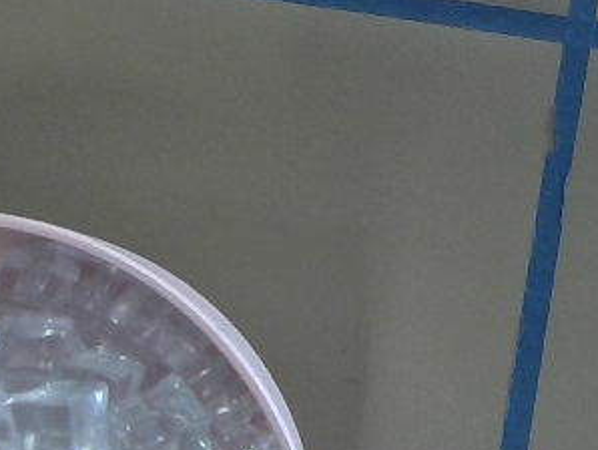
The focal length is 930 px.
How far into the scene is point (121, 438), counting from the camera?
It's 301 mm away.
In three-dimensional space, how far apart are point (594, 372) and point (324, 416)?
Looks like 101 mm.
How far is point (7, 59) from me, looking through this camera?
364 mm or so.
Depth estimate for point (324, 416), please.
Maybe 353 mm.
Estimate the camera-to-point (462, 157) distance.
Estimated at 337 mm.
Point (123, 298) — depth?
Depth: 302 mm.
